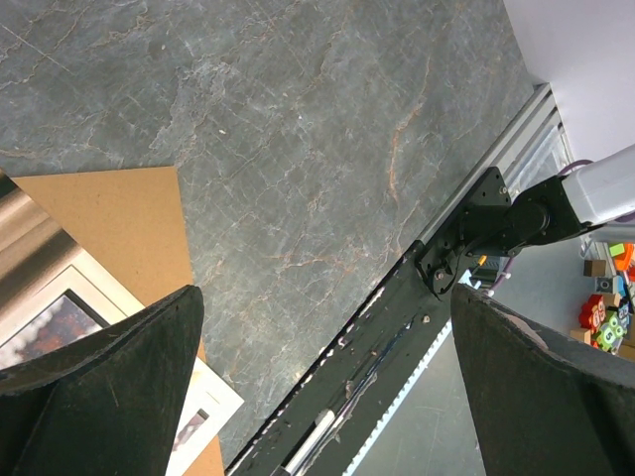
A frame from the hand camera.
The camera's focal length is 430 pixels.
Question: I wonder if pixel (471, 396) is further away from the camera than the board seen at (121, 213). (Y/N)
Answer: N

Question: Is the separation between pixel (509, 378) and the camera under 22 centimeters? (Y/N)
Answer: Y

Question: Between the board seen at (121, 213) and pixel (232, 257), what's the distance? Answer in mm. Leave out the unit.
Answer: 95

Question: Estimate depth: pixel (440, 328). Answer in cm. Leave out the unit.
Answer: 52.8

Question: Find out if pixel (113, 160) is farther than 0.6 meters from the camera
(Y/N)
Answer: N

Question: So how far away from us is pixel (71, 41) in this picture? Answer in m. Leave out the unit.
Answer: 0.293

